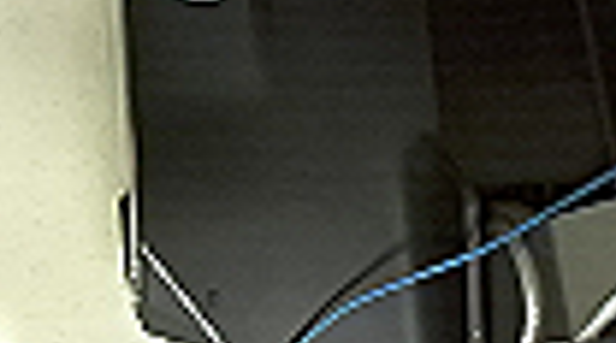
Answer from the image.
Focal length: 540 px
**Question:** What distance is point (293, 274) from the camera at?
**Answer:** 0.38 m

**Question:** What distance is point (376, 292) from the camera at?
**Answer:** 0.37 m

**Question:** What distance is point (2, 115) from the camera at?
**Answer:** 0.66 m

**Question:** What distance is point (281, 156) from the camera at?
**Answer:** 0.39 m

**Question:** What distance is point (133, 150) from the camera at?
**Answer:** 0.39 m

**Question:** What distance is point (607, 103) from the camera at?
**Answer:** 0.48 m

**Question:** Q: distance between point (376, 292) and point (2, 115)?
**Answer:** 0.51 m

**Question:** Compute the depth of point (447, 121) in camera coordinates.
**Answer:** 0.44 m

